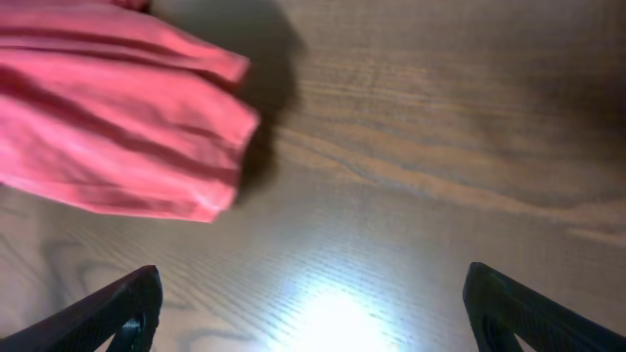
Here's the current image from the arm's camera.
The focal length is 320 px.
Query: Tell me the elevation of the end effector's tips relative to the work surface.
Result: approx. 19.4 centimeters
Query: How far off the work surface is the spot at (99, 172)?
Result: approx. 11.9 centimeters
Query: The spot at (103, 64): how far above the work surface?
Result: approx. 12.9 centimeters
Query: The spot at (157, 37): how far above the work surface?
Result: approx. 10.6 centimeters
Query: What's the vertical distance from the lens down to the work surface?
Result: approx. 28.4 centimeters
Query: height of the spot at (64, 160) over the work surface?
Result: approx. 13.4 centimeters
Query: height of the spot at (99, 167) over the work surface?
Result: approx. 12.1 centimeters
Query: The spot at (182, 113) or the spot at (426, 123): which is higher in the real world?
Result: the spot at (182, 113)
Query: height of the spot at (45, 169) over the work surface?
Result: approx. 14.1 centimeters
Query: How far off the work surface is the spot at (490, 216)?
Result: approx. 0.0 centimeters
